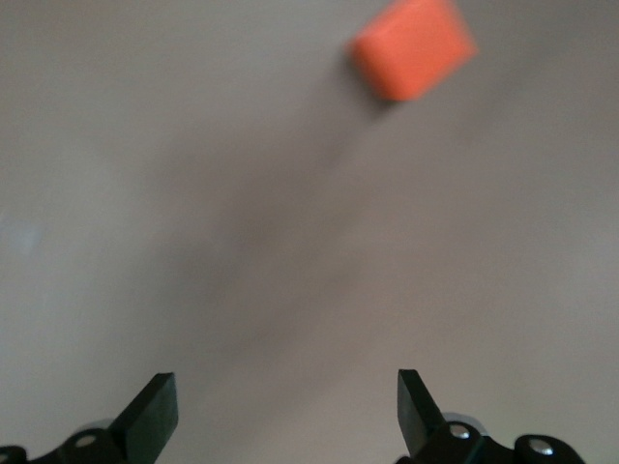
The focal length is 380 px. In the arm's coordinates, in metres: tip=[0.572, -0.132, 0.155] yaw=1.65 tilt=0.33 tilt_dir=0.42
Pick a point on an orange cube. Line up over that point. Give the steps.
Orange cube: at (418, 41)
Spot straight below the gripper: (276, 234)
Offset right in the image ~ 0.093 m
Offset up in the image ~ 0.140 m
Image right, in the arm's axes = (cos(yaw), sin(yaw)) = (cos(1.65), sin(1.65)) = (-0.079, 0.997)
Image up, in the arm's axes = (-sin(yaw), cos(yaw)) = (-0.997, -0.079)
Move = offset right * image right + offset up * image up = 0.093 * (-0.079, 0.997) + 0.140 * (-0.997, -0.079) = (-0.147, 0.082) m
New position = tip + move = (0.572, -0.132) + (-0.147, 0.082) = (0.425, -0.050) m
Length of the move = sqrt((-0.147)**2 + 0.082**2) = 0.168 m
Lined up before moving (within 0.02 m)? 0.168 >= 0.02, so no
